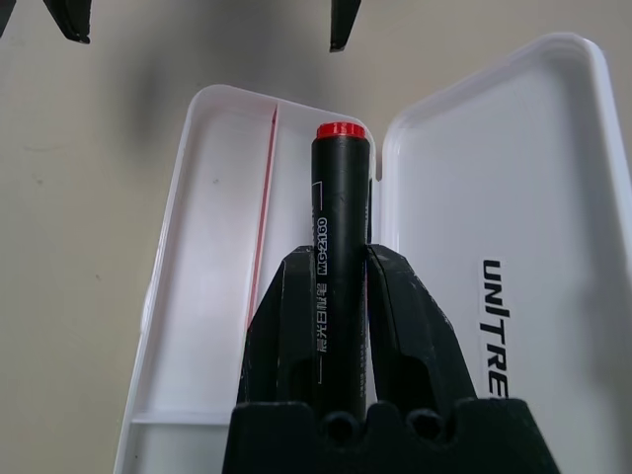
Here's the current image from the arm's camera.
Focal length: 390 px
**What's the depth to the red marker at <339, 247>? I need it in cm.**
Roughly 11.5 cm

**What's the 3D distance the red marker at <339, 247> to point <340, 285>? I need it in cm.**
Roughly 1.1 cm

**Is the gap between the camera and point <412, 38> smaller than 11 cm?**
No

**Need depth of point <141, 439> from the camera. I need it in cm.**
Roughly 13.2 cm

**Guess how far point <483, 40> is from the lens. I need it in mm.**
Roughly 245 mm

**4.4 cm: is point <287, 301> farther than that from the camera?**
Yes

